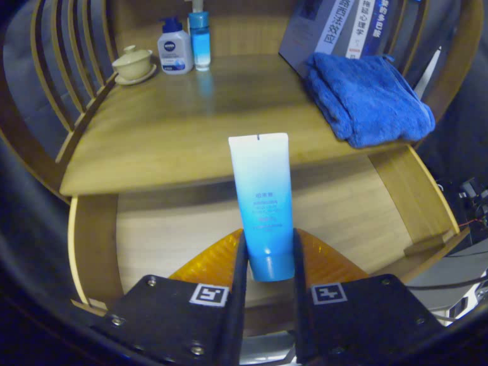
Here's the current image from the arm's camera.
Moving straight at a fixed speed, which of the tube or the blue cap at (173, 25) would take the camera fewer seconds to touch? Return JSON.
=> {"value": "the tube"}
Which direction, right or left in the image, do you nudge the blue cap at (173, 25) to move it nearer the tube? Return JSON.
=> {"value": "right"}
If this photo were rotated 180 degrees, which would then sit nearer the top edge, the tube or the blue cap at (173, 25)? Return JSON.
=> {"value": "the tube"}
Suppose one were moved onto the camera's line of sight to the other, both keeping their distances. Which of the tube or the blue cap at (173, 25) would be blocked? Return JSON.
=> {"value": "the blue cap"}
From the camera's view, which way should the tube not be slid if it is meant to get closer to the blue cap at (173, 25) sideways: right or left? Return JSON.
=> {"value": "right"}
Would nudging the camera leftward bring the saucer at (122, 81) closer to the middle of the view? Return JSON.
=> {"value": "yes"}
